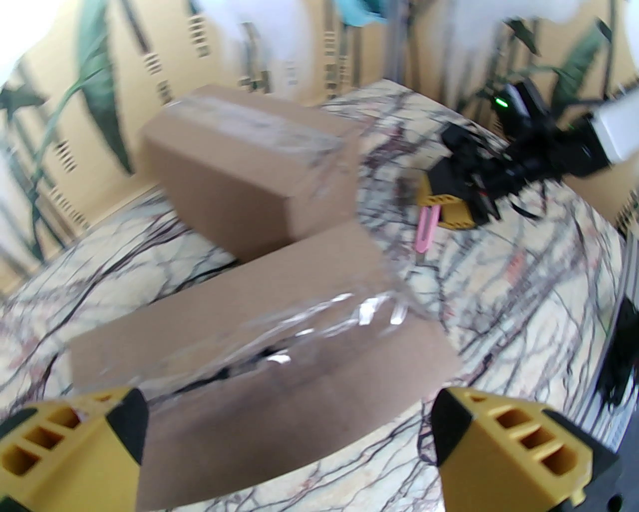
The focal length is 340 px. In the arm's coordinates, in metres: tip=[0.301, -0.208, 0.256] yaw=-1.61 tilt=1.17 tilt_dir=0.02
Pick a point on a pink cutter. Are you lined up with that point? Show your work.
Pink cutter: at (427, 227)
Where the gripper would land if lowered straight down: (294, 432)
Error right in the picture ~ 0.178 m
Error up in the picture ~ 0.260 m
Picture right, in the arm's axes = (cos(yaw), sin(yaw)) = (cos(-1.61), sin(-1.61)) = (-0.039, -0.999)
Picture up, in the arm's axes = (-sin(yaw), cos(yaw)) = (0.999, -0.039)
Move = error right * picture right + error up * picture up = 0.178 * (-0.039, -0.999) + 0.260 * (0.999, -0.039) = (0.253, -0.188) m
New position = tip + move = (0.301, -0.208) + (0.253, -0.188) = (0.554, -0.396) m
Distance to move = sqrt(0.253**2 + (-0.188)**2) = 0.315 m
Lined up (within 0.02 m)? 0.315 >= 0.02, so no
